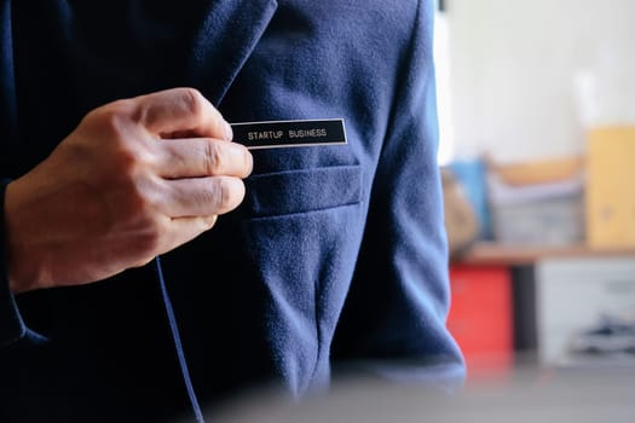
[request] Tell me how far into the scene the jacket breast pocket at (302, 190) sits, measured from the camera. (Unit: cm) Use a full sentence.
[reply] In camera coordinates, the jacket breast pocket at (302, 190) has a depth of 75.8 centimeters.
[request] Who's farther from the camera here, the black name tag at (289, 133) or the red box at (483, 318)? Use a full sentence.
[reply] Given the black name tag at (289, 133) and the red box at (483, 318), the farther one from the lens is the red box.
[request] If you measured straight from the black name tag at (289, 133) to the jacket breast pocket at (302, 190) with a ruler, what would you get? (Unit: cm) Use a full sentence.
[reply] Going straight from the black name tag at (289, 133) to the jacket breast pocket at (302, 190) covers 3.6 centimeters.
